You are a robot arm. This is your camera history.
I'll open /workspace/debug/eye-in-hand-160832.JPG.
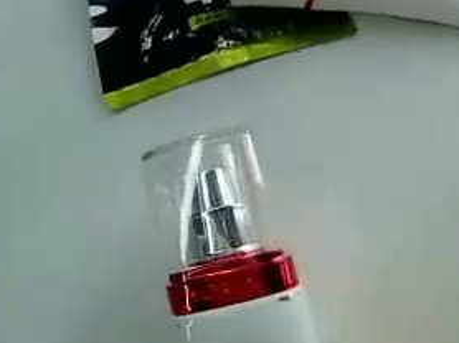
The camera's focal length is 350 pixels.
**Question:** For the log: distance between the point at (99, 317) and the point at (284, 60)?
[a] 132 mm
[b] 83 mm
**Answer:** a

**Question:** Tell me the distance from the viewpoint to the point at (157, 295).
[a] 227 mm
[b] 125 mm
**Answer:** b

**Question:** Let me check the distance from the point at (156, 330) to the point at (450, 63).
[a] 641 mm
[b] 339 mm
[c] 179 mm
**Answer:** c

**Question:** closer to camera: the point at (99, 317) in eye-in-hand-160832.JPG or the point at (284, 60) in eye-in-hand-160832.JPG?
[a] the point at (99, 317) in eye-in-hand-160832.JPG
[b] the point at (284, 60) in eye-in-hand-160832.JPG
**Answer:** a

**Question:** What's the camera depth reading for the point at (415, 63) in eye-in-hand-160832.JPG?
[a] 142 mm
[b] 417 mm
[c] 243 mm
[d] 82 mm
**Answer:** a

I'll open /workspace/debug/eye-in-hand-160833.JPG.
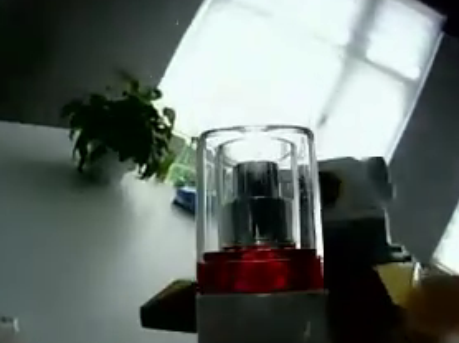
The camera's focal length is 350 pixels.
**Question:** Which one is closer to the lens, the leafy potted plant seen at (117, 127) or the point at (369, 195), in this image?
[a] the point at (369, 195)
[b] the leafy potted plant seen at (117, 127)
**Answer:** a

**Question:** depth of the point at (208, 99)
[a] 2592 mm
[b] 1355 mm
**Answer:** a

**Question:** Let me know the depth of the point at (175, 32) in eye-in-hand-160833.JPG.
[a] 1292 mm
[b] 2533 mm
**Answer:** b

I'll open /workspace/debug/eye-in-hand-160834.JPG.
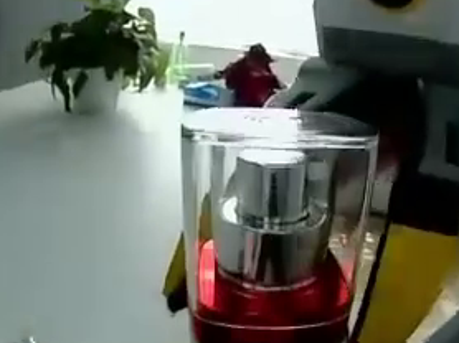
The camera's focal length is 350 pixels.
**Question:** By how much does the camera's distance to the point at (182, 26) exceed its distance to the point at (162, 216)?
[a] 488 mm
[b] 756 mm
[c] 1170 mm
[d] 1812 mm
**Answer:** d

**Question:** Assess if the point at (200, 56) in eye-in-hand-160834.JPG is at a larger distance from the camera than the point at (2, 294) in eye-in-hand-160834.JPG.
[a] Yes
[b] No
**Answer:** a

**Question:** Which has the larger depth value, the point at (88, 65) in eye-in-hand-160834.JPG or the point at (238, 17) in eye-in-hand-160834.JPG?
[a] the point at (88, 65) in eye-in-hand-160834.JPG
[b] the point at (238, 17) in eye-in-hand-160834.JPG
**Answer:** b

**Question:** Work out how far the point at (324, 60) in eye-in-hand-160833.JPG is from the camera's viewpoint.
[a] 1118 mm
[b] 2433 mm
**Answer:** b

